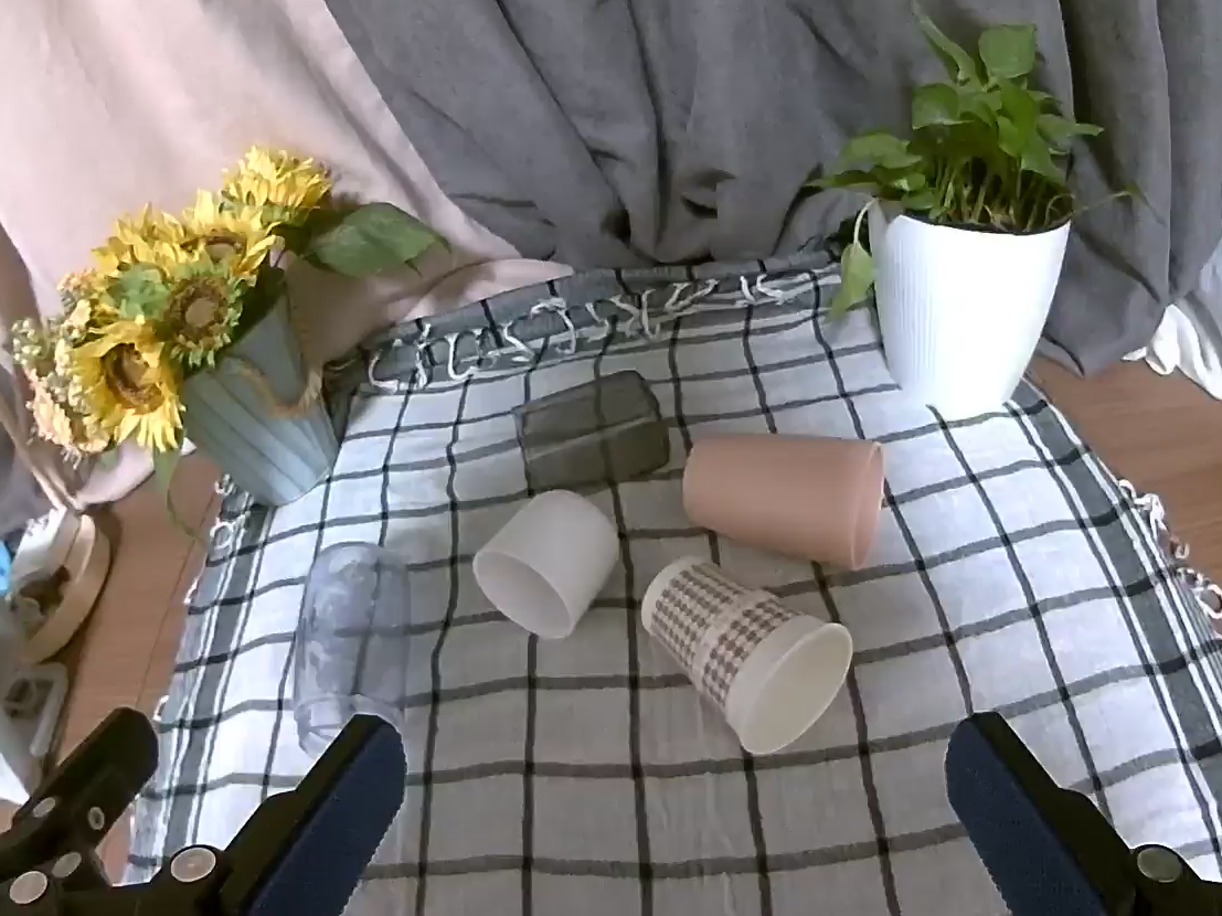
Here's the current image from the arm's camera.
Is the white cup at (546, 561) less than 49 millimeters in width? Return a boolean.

false

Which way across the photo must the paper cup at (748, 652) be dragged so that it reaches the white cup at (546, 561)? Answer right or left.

left

